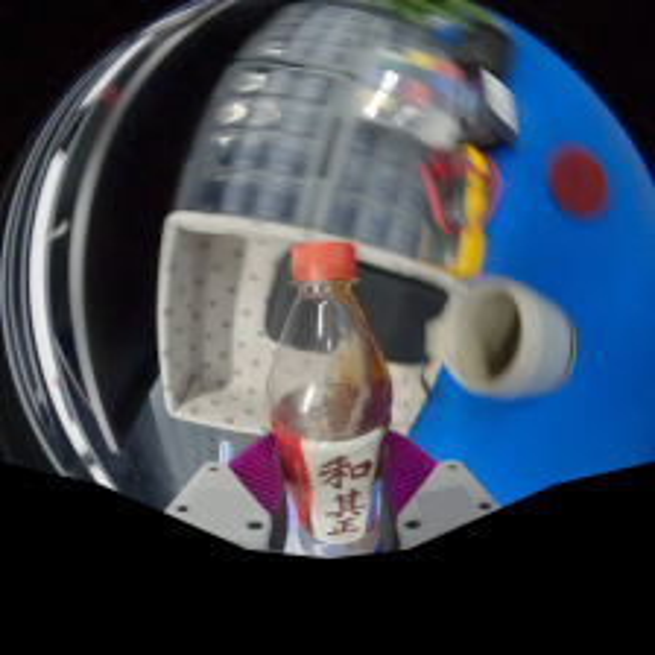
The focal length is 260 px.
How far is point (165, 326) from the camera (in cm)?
23.2
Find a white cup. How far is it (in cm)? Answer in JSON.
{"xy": [498, 337], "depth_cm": 17.5}
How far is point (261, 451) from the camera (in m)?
0.109
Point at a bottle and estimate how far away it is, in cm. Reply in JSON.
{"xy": [328, 378], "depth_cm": 9.7}
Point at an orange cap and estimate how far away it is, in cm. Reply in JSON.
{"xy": [323, 261], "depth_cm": 9.6}
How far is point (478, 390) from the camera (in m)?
0.138
